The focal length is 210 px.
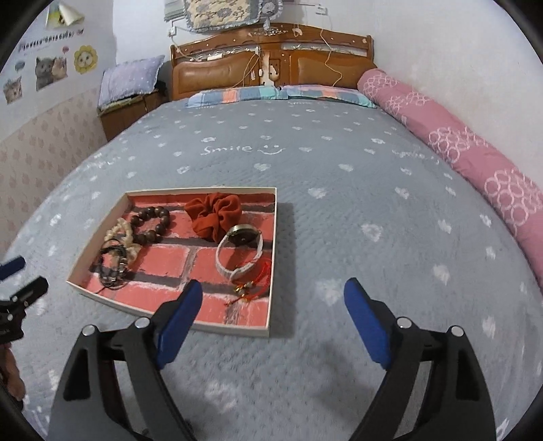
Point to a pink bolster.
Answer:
(458, 146)

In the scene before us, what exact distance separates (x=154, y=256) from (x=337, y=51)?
1938 mm

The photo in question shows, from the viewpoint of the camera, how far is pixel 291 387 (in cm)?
16.3

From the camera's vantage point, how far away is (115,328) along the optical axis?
0.641ft

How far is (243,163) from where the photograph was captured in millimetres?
502

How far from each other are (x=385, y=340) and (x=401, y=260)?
0.257 meters

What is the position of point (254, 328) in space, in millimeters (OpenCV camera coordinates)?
(-18, 102, 183)

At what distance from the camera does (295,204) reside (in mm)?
378

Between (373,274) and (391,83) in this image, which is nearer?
(373,274)

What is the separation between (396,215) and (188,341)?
39.2 centimetres

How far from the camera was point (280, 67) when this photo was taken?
4.404ft

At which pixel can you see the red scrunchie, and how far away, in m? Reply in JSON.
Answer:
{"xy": [214, 217], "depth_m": 0.296}

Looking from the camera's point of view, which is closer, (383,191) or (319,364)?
(319,364)

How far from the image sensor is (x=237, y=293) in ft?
0.806

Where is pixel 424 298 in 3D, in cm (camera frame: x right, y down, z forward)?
(21.1, 10.5, 21.9)

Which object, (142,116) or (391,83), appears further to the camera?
(142,116)

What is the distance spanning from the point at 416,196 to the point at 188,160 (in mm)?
588

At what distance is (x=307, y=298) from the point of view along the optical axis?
0.795ft

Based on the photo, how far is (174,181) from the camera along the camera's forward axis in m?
0.450
